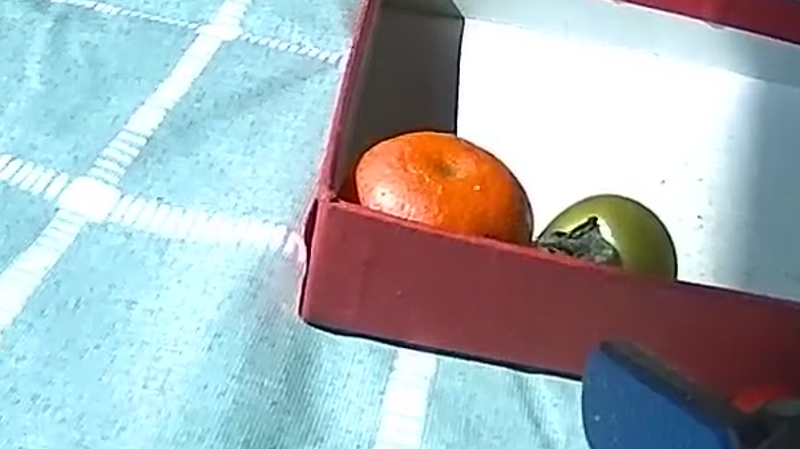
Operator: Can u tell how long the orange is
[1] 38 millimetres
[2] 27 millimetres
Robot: 1
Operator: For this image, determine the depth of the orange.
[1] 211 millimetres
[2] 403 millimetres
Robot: 1
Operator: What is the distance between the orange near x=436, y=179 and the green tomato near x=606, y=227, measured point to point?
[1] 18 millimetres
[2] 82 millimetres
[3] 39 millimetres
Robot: 3
